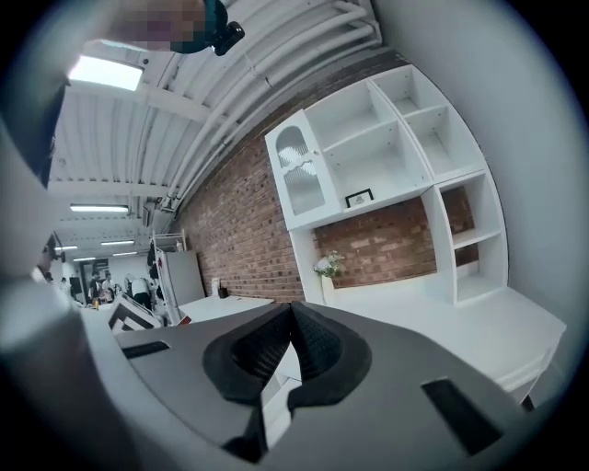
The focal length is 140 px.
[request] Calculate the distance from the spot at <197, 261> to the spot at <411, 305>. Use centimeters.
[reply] It's about 266.1 cm.
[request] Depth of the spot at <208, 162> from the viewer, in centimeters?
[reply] It's roughly 146.2 cm from the lens.
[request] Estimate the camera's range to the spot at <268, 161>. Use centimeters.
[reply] About 115.8 cm from the camera.
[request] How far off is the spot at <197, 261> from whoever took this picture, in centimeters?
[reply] It's about 203.2 cm away.
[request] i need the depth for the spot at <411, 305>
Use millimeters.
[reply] 487 mm or so.
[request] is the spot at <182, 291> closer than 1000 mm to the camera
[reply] no
